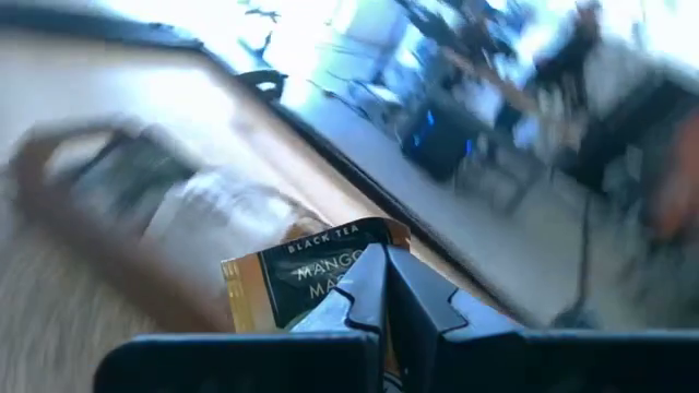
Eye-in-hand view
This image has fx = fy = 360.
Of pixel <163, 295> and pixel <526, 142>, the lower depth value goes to pixel <163, 295>.
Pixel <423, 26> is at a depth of 3.0 m.
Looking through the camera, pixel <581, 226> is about 3.1 m away.
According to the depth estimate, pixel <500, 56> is 2.8 m from the camera.
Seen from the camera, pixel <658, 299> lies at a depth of 3.0 m.
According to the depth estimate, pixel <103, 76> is 0.4 m from the camera.
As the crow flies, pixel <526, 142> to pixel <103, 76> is 3.1 m.
